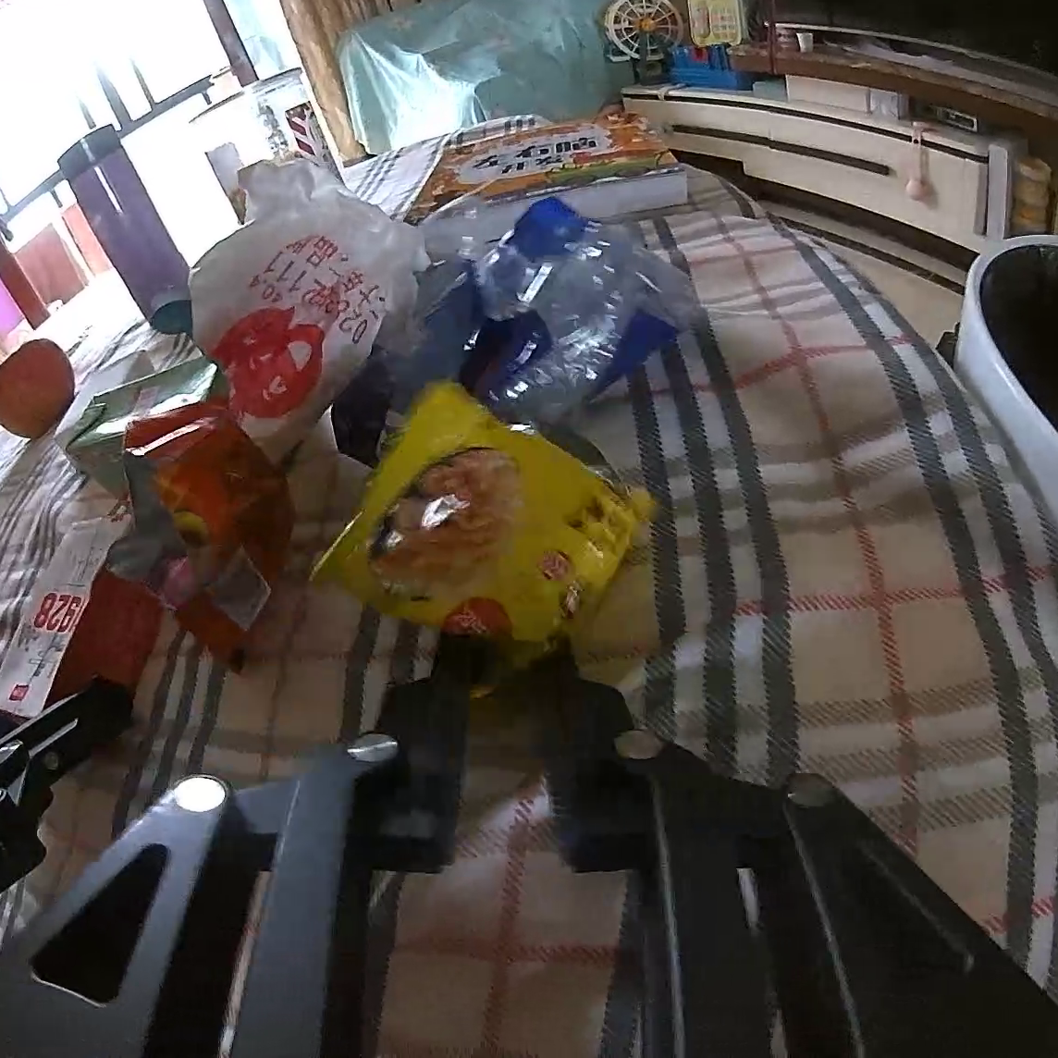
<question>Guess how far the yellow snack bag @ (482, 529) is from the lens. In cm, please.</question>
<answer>10.2 centimetres.</answer>
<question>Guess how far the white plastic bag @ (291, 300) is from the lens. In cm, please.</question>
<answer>14.4 centimetres.</answer>
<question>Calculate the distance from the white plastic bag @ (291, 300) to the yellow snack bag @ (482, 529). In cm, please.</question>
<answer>9.1 centimetres.</answer>
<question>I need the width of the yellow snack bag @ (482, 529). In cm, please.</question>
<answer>4.9 centimetres.</answer>
